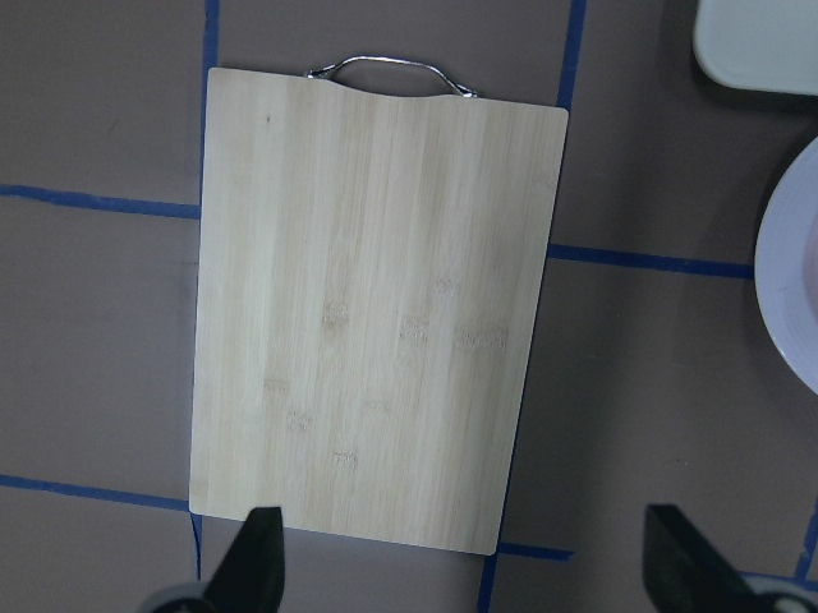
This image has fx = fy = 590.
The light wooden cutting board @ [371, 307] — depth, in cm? The light wooden cutting board @ [371, 307] lies at roughly 42.5 cm from the camera.
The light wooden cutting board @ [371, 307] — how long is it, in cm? Along its longest axis, the light wooden cutting board @ [371, 307] measures 35.2 cm.
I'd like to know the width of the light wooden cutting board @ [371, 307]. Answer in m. The real-world width of the light wooden cutting board @ [371, 307] is close to 0.244 m.
